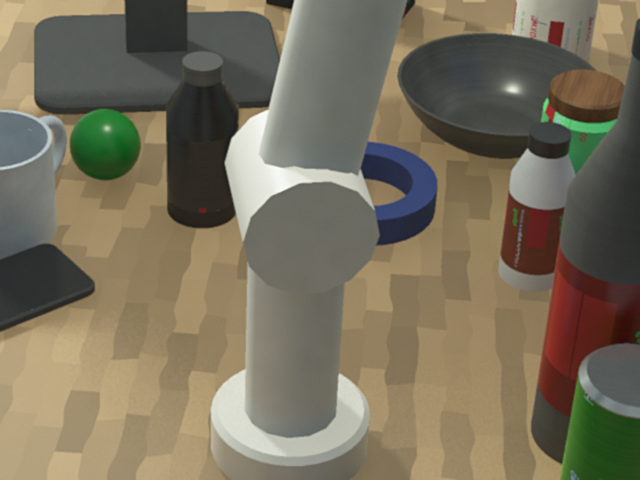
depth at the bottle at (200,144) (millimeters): 1201
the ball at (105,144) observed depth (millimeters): 1257
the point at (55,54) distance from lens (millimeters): 1443
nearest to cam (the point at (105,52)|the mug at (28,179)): mug at (28,179)
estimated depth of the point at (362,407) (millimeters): 1026
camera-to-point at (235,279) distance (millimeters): 1192
